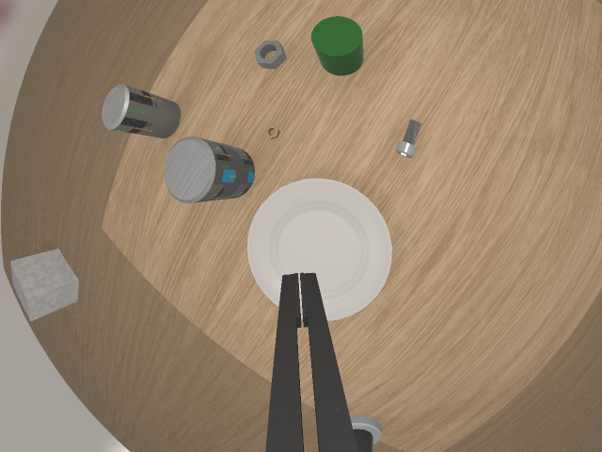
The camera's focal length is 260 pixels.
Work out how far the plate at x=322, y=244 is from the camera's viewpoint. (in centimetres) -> The camera is 34.2 cm from the plate at x=322, y=244.
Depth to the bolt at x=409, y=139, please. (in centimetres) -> The depth is 28.2 cm.
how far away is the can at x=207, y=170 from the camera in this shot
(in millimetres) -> The camera is 251 mm from the can at x=207, y=170.
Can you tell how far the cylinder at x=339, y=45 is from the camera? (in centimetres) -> I'd estimate 24.6 cm.
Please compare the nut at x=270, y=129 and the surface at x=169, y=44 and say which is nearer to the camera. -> The nut at x=270, y=129 is closer to the camera.
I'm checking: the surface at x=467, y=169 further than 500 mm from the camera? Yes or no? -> no
